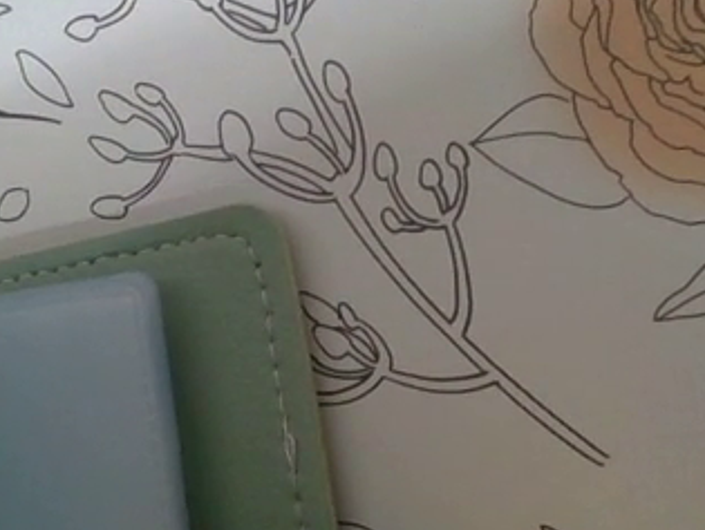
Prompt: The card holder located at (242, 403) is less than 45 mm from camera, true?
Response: No.

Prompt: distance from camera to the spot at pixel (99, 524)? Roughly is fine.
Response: 102 mm.

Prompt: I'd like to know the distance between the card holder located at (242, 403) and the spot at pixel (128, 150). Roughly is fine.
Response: 35 mm.

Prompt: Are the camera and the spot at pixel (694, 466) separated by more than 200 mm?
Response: No.

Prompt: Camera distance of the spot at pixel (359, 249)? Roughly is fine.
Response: 98 mm.

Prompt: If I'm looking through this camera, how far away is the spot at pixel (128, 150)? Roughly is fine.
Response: 107 mm.

